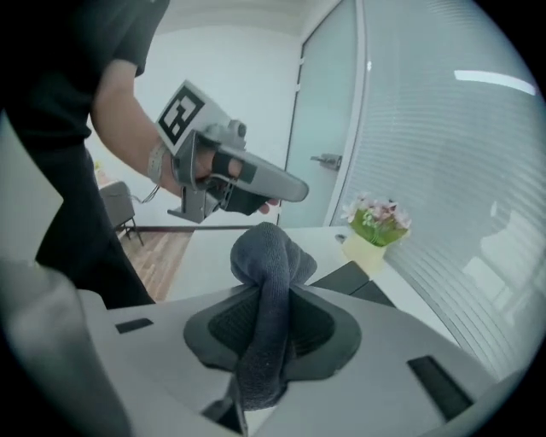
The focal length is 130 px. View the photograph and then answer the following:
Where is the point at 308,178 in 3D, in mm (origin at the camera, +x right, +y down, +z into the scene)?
(252, -287, 911)

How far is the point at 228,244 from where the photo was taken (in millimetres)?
339

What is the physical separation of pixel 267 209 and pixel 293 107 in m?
1.43

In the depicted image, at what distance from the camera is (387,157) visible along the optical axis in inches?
13.36

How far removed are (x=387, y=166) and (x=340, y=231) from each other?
29.9cm

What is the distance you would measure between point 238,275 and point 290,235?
322mm

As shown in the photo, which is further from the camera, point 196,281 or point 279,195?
point 196,281

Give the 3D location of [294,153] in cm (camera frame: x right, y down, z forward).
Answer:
(19.3, -60.7, 113.0)

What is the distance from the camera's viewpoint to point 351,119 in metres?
0.44

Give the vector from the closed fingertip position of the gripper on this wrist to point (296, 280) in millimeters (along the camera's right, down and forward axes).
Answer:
(27, 3, 1)

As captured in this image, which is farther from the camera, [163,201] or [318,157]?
[163,201]

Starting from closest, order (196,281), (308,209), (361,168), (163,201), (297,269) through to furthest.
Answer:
(297,269)
(196,281)
(361,168)
(308,209)
(163,201)

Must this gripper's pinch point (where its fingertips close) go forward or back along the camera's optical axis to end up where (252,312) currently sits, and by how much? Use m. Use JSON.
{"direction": "back", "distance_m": 0.023}

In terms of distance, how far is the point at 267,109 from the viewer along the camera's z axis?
104.8 centimetres

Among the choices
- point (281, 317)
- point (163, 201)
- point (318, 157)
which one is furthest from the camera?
point (163, 201)

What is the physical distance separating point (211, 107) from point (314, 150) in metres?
0.85

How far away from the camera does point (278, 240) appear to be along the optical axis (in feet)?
0.35

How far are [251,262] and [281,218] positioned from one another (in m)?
1.43

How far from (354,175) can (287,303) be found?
23.24 inches

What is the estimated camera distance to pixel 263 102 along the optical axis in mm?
1008

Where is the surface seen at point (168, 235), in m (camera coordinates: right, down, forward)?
(-1.352, 0.235, 1.366)

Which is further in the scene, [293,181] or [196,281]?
[196,281]

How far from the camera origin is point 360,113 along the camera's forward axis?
395mm

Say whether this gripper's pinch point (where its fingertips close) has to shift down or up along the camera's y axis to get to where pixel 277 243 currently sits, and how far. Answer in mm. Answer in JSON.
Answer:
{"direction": "up", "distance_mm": 31}

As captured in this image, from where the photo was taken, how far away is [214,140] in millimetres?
116

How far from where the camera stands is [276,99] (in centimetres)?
100.7

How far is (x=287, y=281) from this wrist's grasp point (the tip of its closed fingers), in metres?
0.02
